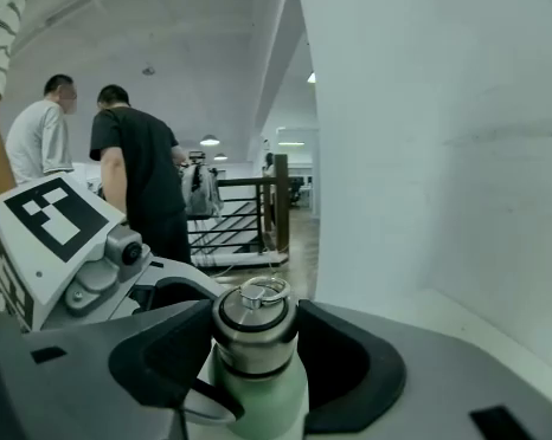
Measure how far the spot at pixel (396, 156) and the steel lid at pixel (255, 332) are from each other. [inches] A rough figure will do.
19 inches.
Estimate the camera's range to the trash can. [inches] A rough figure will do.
Not visible.
